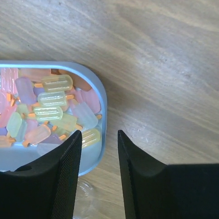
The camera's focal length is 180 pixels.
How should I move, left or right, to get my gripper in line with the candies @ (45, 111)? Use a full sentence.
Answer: Horizontally, the candies @ (45, 111) is offset from the gripper to the left.
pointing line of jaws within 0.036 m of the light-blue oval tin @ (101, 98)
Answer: yes
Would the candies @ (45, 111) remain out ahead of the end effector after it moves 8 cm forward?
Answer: no
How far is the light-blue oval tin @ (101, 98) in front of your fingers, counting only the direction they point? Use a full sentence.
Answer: Along where the gripper points, the separation between its tips and the light-blue oval tin @ (101, 98) is 2.4 cm.
